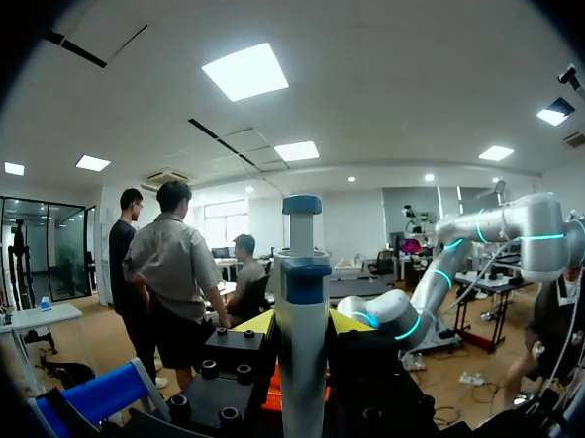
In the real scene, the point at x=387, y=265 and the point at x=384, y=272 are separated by 0.18 m, point to point.
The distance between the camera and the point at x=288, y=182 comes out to 4.54 m.
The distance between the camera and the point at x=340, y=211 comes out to 5.20 m.
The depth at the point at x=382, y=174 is 4.05 m.
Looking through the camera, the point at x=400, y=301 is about 0.42 m away.
